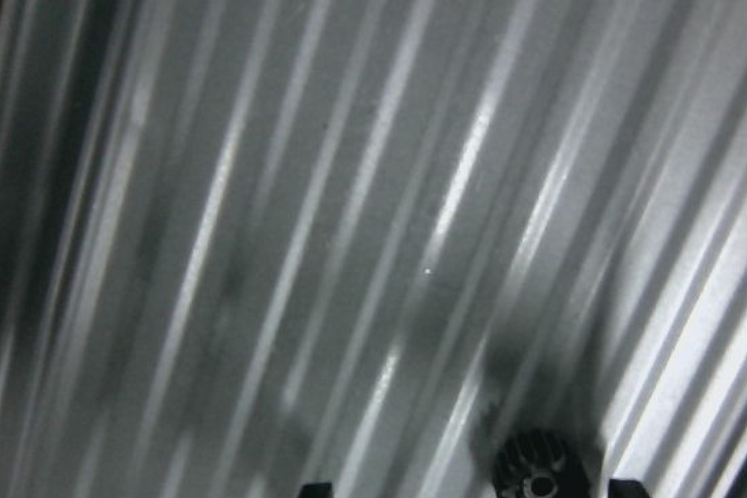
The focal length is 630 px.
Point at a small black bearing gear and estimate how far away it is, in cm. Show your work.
Location: (538, 476)
Endpoints: (497, 496), (582, 468)
Size in pixels = sqrt((582 - 497)^2 + (496 - 468)^2) = 89 px
Real size: about 2.1 cm
Depth = focal length * real size / size in pixels = 630 * 2.1 / 89 = 14.9 cm
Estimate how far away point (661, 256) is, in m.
0.144
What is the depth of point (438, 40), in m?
0.133
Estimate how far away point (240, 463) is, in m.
0.153
